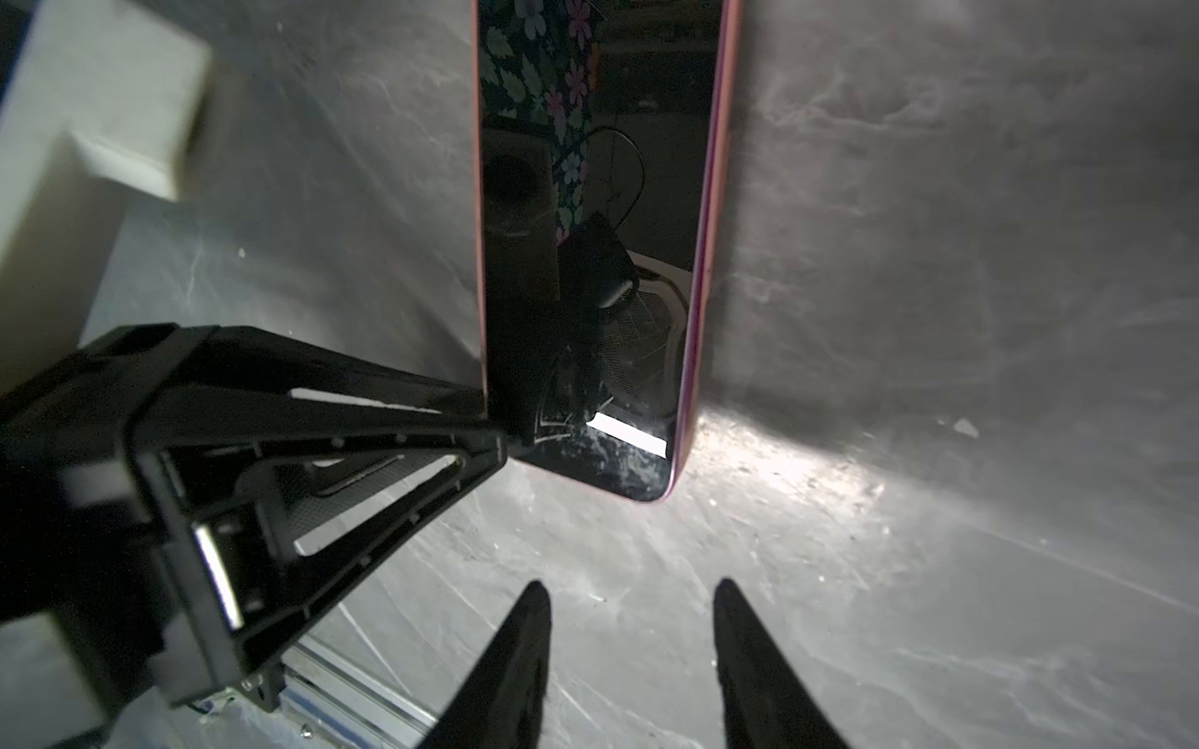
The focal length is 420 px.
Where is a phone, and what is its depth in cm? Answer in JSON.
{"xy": [606, 79], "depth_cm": 10.9}
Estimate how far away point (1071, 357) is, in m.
0.099
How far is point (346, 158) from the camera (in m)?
0.158
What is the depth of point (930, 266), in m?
0.104
